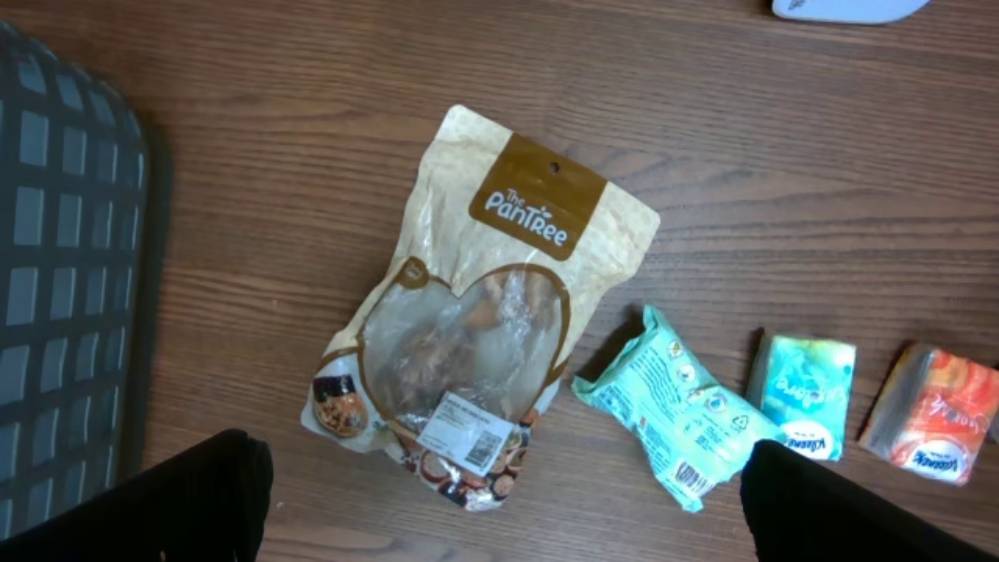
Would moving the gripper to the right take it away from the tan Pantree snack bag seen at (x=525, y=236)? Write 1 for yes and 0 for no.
0
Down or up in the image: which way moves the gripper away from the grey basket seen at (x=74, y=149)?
Down
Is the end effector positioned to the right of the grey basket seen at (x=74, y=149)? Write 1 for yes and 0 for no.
1
